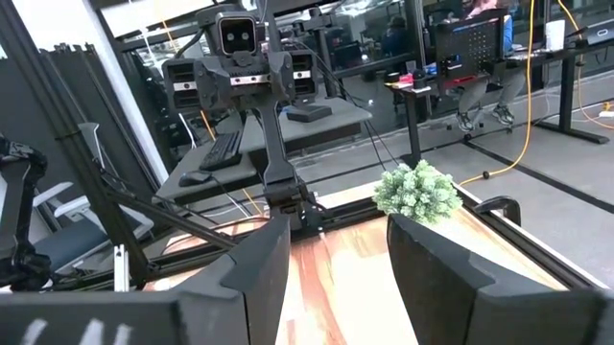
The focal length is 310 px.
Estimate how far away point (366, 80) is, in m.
3.525
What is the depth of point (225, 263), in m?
0.069
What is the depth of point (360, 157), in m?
3.369
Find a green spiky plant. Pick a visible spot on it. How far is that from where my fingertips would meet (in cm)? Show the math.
Where the fingertips would meet: pixel (344, 224), depth: about 10.9 cm
Green spiky plant: pixel (414, 192), depth: about 54.6 cm
Forward = object depth - fingertip depth = 54.6 - 10.9 = 43.7 cm
Right of the fingertips: about 16.7 cm
Down from the fingertips: about 1.8 cm
Distance = sqrt(forward^2 + right^2 + down^2) = sqrt(43.7^2 + 16.7^2 + 1.8^2) = 46.8 cm
